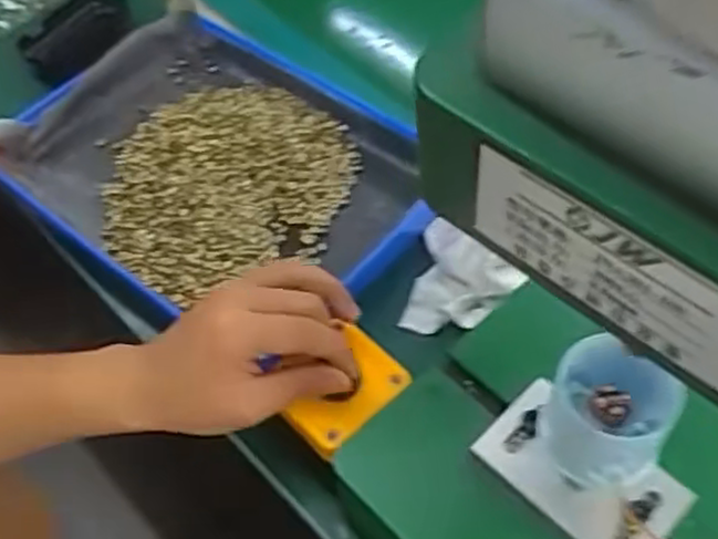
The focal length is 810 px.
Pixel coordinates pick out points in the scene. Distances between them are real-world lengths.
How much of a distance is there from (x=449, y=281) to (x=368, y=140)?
14.4 centimetres

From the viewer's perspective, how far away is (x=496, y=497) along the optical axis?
429 millimetres

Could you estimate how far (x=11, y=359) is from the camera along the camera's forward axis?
0.490 meters

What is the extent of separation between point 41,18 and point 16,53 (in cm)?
5.8

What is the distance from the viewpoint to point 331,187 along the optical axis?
0.630m

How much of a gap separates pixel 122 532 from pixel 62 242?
2.567 ft

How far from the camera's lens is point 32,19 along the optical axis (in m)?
0.773

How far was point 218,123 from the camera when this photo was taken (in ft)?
2.186

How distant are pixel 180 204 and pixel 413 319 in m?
0.201

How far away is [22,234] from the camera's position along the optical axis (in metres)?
1.694

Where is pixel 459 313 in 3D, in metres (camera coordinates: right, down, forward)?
(0.069, 0.030, 0.557)

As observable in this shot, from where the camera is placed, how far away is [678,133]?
16.9 centimetres

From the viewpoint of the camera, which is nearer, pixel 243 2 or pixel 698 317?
pixel 698 317

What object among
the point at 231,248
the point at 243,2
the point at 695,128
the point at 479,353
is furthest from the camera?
the point at 243,2

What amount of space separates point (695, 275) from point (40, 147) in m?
0.615

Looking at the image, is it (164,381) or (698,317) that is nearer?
(698,317)

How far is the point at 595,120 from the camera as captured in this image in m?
0.182

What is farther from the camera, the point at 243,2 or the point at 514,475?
the point at 243,2

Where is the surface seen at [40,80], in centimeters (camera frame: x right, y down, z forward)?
(-28.3, -16.8, 72.2)

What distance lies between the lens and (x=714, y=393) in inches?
7.63

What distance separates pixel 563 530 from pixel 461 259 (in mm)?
233

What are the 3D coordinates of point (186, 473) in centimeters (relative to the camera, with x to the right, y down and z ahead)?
(-19.9, 23.4, 93.8)

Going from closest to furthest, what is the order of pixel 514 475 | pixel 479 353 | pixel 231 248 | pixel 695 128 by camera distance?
pixel 695 128
pixel 514 475
pixel 479 353
pixel 231 248
